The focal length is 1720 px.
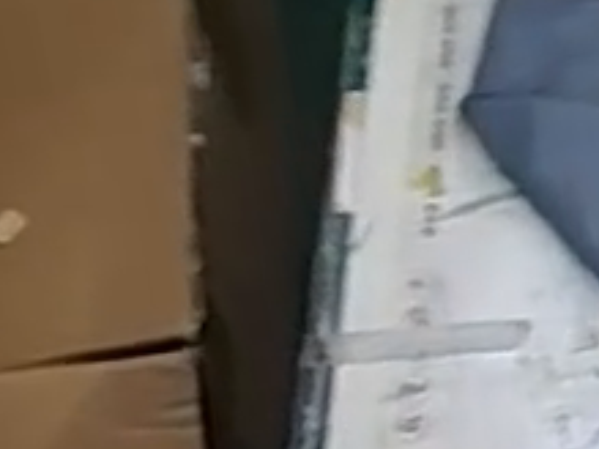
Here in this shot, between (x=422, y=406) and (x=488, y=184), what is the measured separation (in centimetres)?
8.0

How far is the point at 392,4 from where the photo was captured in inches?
23.92

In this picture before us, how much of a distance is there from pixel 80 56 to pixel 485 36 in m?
0.213

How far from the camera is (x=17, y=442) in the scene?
620 mm

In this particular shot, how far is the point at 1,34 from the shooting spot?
2.436 feet

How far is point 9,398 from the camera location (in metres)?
0.617

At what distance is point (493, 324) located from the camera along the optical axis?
535 mm

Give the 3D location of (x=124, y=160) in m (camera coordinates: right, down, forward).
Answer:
(-0.072, -0.027, 0.730)

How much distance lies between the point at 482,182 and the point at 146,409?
0.483 feet

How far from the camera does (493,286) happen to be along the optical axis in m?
0.541

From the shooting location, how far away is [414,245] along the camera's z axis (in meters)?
0.555

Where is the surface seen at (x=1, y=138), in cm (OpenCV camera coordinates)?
(-12.5, -3.6, 74.8)

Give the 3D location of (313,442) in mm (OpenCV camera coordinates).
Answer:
(4, 67, 530)

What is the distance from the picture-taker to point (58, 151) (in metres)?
0.740

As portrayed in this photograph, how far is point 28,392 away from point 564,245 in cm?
20.0

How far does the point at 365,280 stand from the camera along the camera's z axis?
551mm
